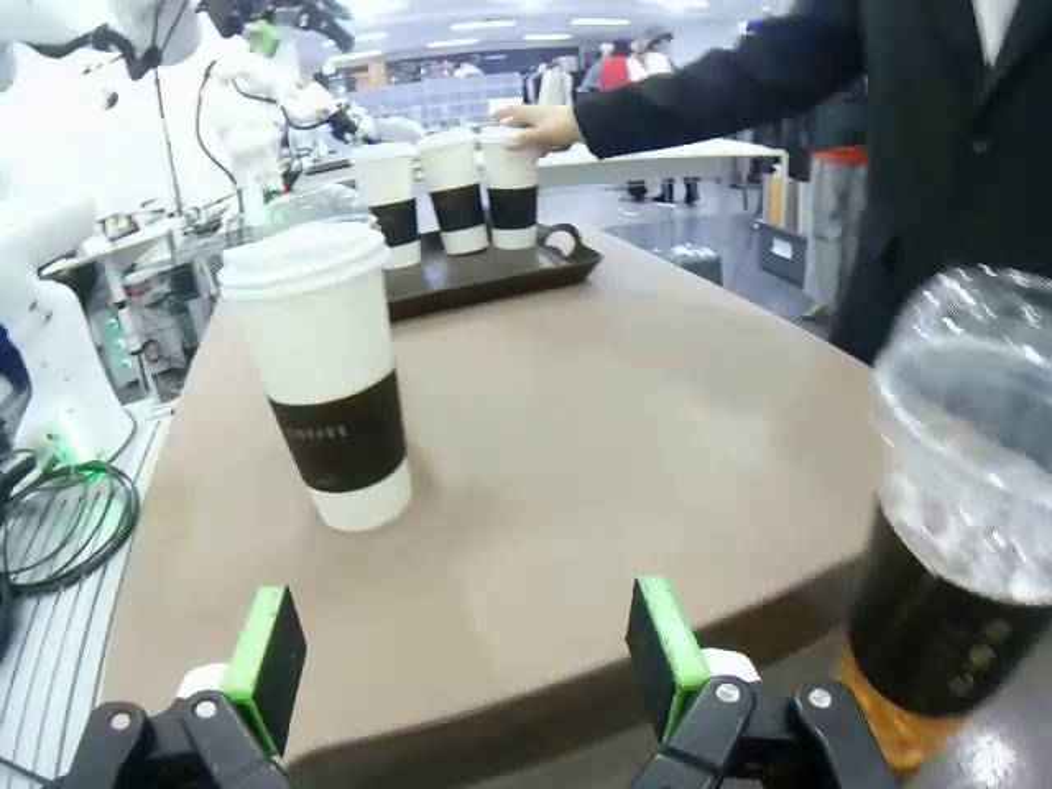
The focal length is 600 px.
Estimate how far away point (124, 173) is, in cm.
188.5
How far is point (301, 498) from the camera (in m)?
0.37
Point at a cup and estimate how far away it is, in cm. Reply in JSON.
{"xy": [447, 152], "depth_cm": 73.5}
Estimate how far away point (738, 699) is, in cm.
9.7
